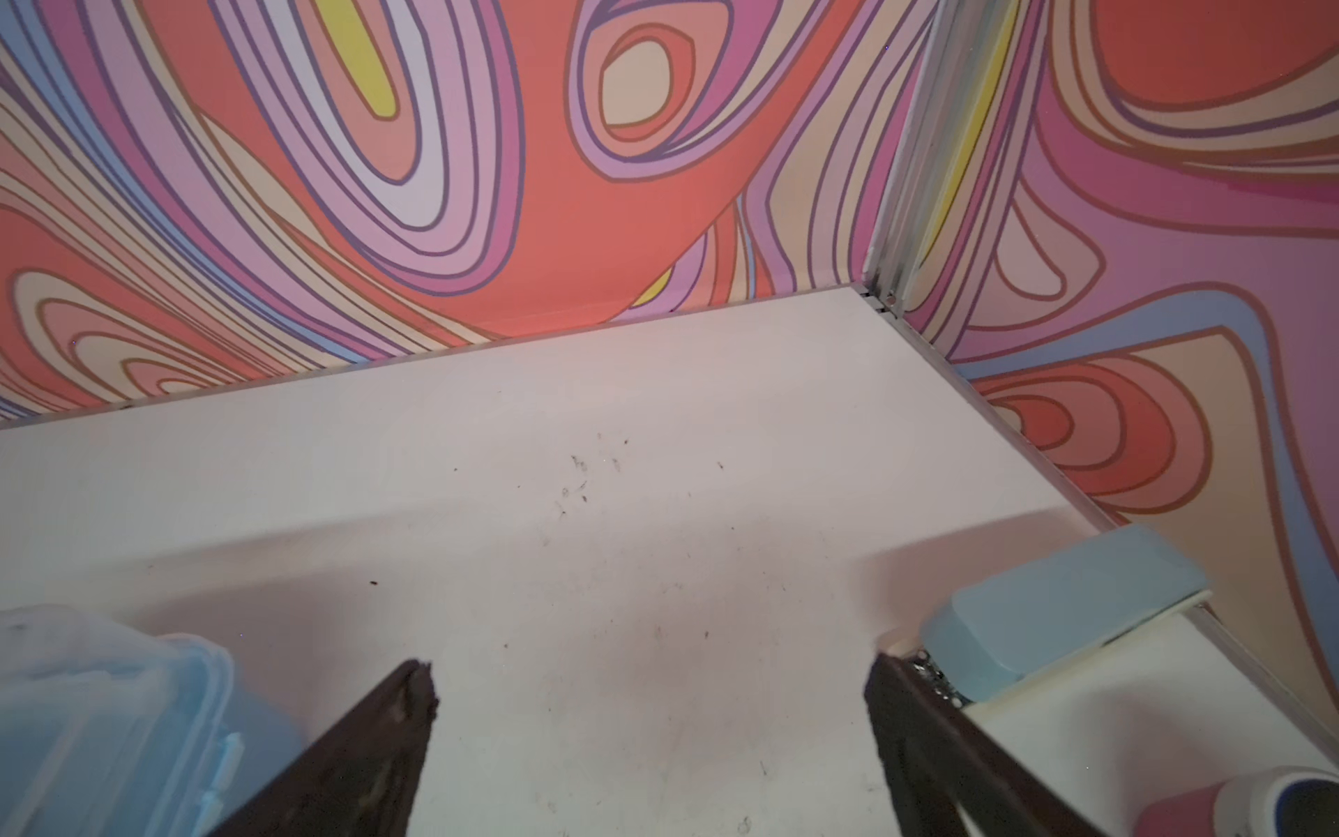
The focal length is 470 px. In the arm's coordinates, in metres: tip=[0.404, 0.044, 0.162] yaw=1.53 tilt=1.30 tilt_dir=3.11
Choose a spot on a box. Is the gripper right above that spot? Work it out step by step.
Box: pixel (109, 717)
Where the gripper would land: (659, 831)
Error right in the picture: about -0.182 m
Error up in the picture: about 0.019 m
Picture right, in the arm's axes = (cos(yaw), sin(yaw)) = (cos(1.53), sin(1.53)) = (0.041, 0.999)
Picture up, in the arm's axes = (-sin(yaw), cos(yaw)) = (-0.999, 0.041)
Move = error right * picture right + error up * picture up = -0.182 * (0.041, 0.999) + 0.019 * (-0.999, 0.041) = (-0.026, -0.181) m
Goal = tip + move = (0.404, 0.044) + (-0.026, -0.181) = (0.378, -0.137) m
Length of the move = sqrt((-0.026)^2 + (-0.181)^2) = 0.183 m
Lined up (within 0.02 m)? 0.183 >= 0.02, so no
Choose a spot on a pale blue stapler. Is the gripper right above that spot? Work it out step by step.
Pale blue stapler: pixel (1065, 616)
Where the gripper would land: (659, 831)
Error right in the picture: about 0.170 m
Error up in the picture: about 0.053 m
Picture right, in the arm's axes = (cos(yaw), sin(yaw)) = (cos(1.53), sin(1.53)) = (0.041, 0.999)
Picture up, in the arm's axes = (-sin(yaw), cos(yaw)) = (-0.999, 0.041)
Move = error right * picture right + error up * picture up = 0.170 * (0.041, 0.999) + 0.053 * (-0.999, 0.041) = (-0.046, 0.172) m
Goal = tip + move = (0.404, 0.044) + (-0.046, 0.172) = (0.358, 0.216) m
Length of the move = sqrt((-0.046)^2 + 0.172^2) = 0.178 m
Lined up (within 0.02 m)? 0.178 >= 0.02, so no
